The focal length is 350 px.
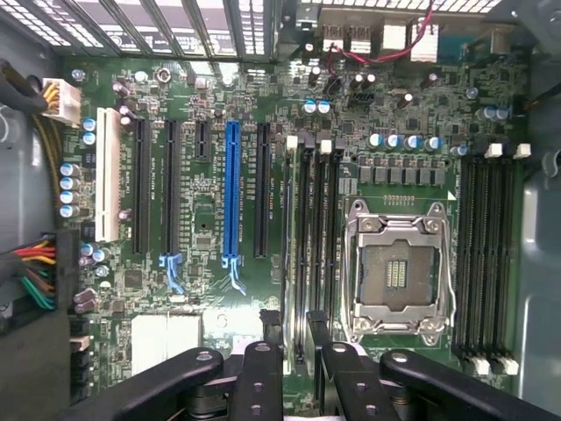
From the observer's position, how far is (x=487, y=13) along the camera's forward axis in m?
0.20

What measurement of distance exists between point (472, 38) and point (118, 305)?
301 millimetres

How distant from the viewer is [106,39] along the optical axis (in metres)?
0.21

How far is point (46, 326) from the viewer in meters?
0.19

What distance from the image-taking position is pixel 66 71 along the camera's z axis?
0.23m

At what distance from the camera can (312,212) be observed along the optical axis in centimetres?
23.9

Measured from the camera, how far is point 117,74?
0.23 m

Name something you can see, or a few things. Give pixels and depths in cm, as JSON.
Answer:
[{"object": "empty processor socket", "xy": [396, 271], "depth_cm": 24.2}]

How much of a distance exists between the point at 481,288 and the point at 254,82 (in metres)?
0.22

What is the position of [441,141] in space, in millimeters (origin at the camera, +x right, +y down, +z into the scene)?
(114, -52, 243)

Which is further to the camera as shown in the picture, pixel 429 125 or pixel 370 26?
pixel 429 125

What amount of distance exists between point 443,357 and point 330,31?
9.43 inches

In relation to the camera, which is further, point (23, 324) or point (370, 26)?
point (370, 26)

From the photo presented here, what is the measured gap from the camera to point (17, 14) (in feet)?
0.60

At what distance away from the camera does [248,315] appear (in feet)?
0.79

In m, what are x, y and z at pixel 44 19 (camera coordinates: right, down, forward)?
(-0.129, -0.107, 0.187)

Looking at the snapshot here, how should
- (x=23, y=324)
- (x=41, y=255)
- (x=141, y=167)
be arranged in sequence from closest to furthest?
(x=23, y=324), (x=41, y=255), (x=141, y=167)

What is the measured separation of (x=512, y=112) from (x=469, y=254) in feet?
0.35
